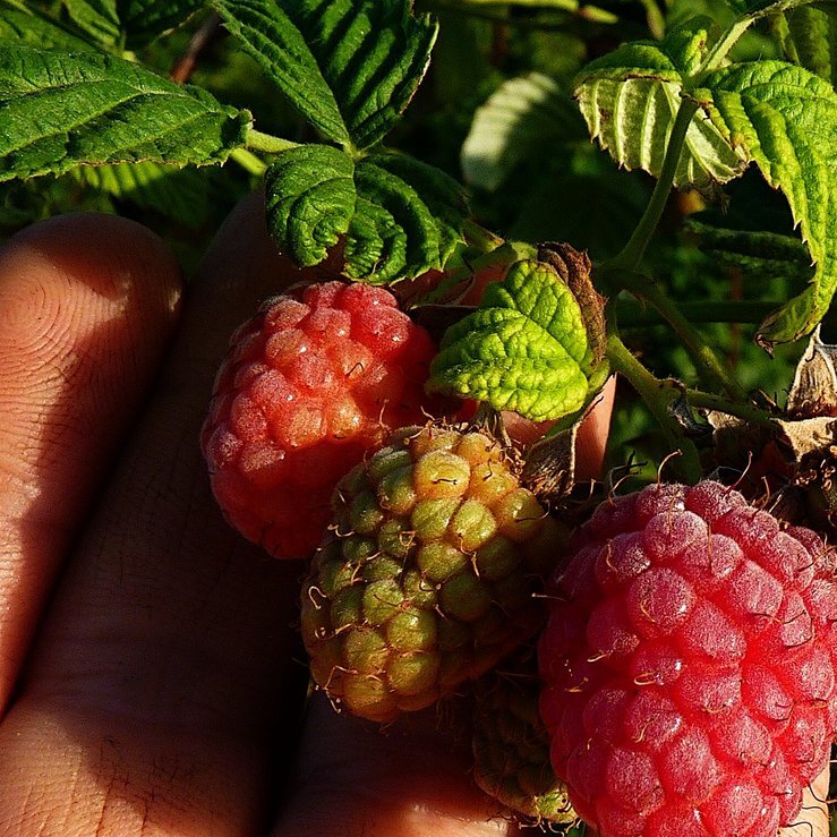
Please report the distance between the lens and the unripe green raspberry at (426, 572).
12 centimeters
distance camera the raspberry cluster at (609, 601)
12 centimeters
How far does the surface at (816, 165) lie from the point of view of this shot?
12 centimeters
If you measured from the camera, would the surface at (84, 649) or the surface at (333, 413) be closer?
the surface at (333, 413)
